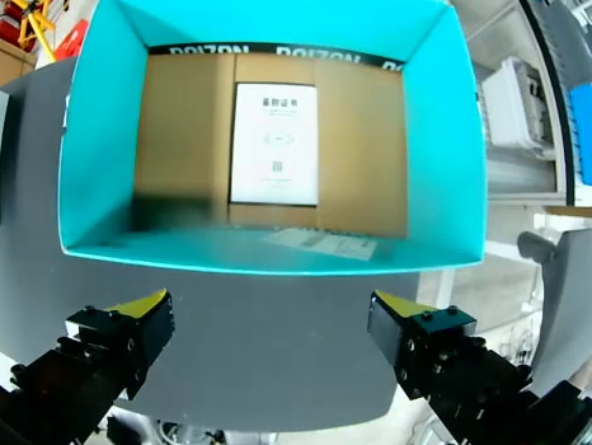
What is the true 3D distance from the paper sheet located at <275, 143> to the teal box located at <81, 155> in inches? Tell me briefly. Straight line: 9.3 inches.
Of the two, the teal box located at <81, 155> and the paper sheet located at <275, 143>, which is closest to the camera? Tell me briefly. The teal box, I think.
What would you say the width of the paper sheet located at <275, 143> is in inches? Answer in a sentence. It measures about 4.3 inches.
